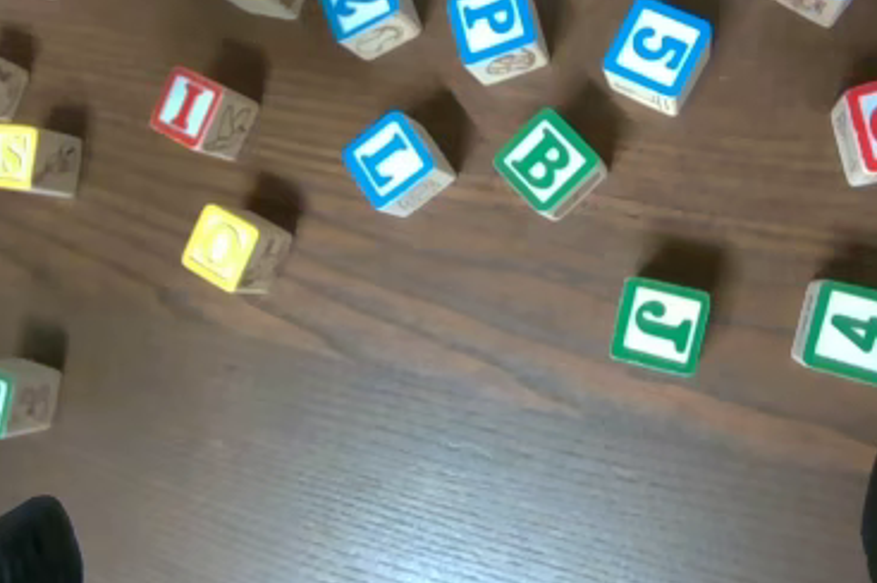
narrower than 14 millimeters, the blue-framed cube at x=660, y=51?
No.
What would you say the width of the green-framed cube at x=667, y=309 is?
Just about 30 millimeters.
Calculate the distance from the blue-framed cube at x=660, y=51 to the green-framed cube at x=667, y=309.
My estimate is 93 millimeters.
